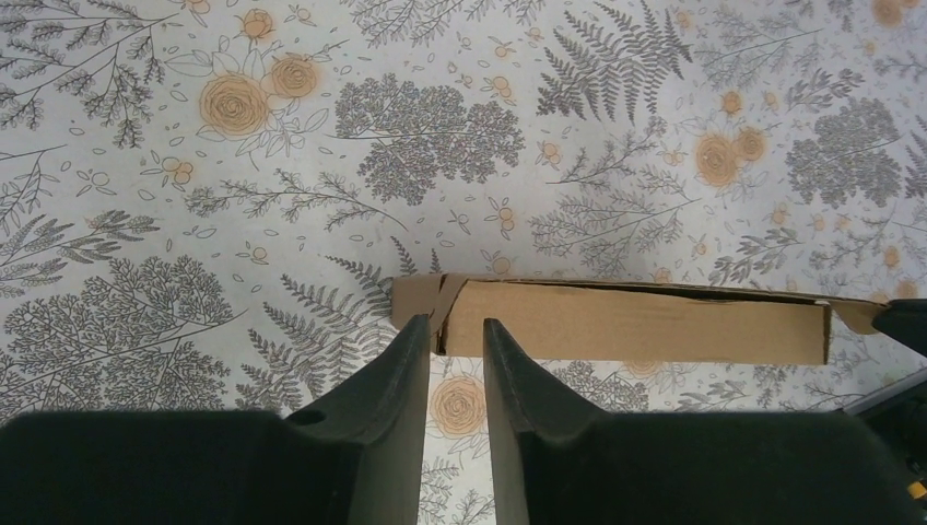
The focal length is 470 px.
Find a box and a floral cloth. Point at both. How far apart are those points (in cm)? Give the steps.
Box: at (574, 319), depth ≈ 19.2 cm
Floral cloth: at (268, 153), depth ≈ 29.1 cm
Gap in the image plane ≈ 19.1 cm
Depth gap = 29.1 − 19.2 = 9.9 cm
Straight-line distance = √(gap in the image plane² + depth gap²) = √(19.1² + 9.9²) = 21.5 cm
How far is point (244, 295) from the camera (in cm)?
28.1
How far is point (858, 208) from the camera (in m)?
0.433
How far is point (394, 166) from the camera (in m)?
0.313
